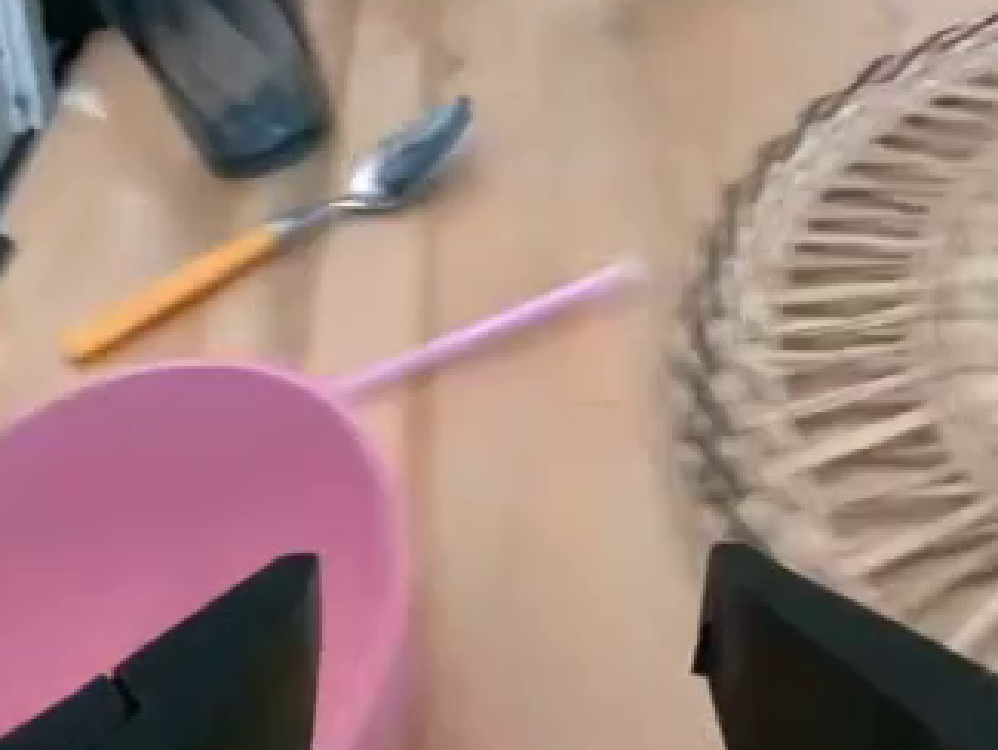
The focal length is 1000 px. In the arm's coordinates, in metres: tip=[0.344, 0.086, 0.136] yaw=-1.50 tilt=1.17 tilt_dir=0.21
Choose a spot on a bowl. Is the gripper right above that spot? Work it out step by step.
Bowl: at (99, 582)
Spot straight below the gripper: below the picture
Offset right in the picture ~ -0.136 m
Offset up in the picture ~ 0.101 m
Picture right, in the arm's axes = (cos(yaw), sin(yaw)) = (cos(-1.50), sin(-1.50)) = (0.071, -0.997)
Picture up, in the arm's axes = (-sin(yaw), cos(yaw)) = (0.997, 0.071)
Move = offset right * picture right + offset up * picture up = -0.136 * (0.071, -0.997) + 0.101 * (0.997, 0.071) = (0.091, 0.143) m
New position = tip + move = (0.344, 0.086) + (0.091, 0.143) = (0.435, 0.229) m
Length of the move = sqrt(0.091**2 + 0.143**2) = 0.169 m
Lined up (within 0.02 m)? 0.169 >= 0.02, so no
